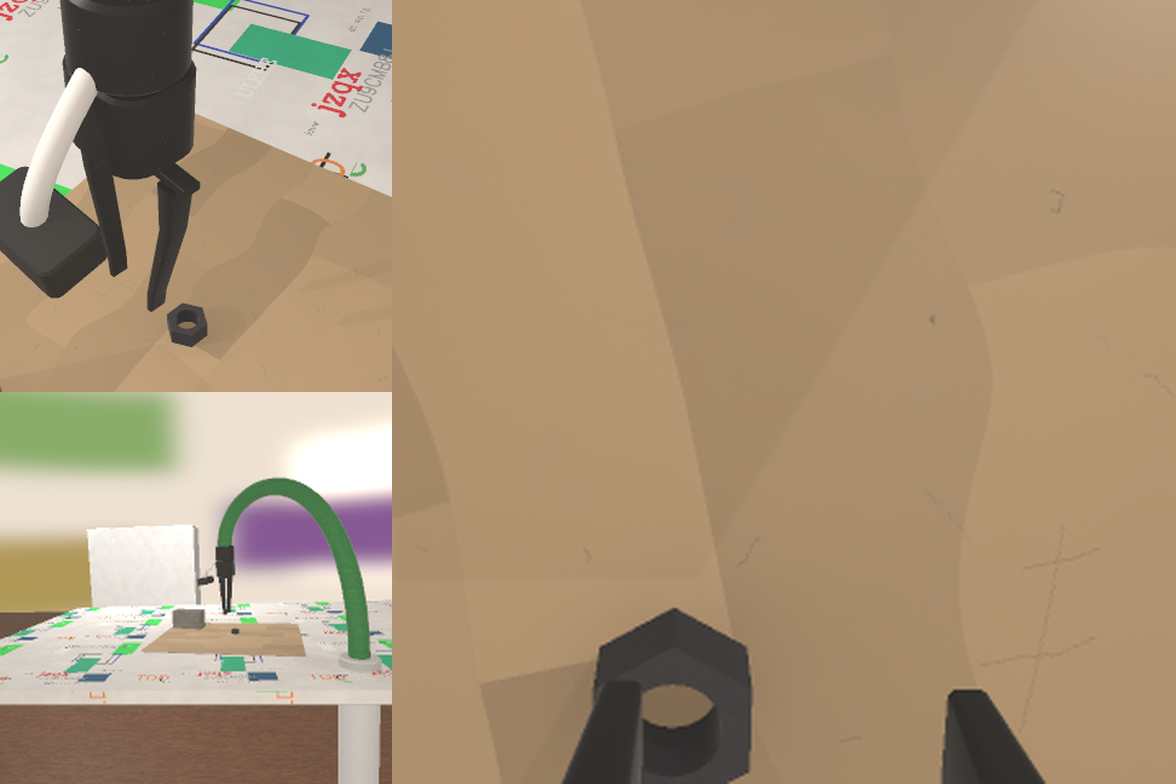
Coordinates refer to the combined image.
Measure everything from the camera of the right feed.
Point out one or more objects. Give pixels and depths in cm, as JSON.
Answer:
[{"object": "nut", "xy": [696, 742], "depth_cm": 17.5}]

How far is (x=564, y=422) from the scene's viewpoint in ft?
0.54

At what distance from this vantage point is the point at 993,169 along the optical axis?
6.32 inches

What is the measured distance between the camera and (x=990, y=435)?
0.17 m

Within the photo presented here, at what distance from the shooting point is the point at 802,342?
0.541 ft

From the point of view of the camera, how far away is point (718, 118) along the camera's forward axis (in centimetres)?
15.4

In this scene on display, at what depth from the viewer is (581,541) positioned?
0.17m

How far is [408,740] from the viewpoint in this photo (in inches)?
6.96

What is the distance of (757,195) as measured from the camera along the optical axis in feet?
0.52

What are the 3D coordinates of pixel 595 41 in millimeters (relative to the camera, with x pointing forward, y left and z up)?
(149, 29, 55)
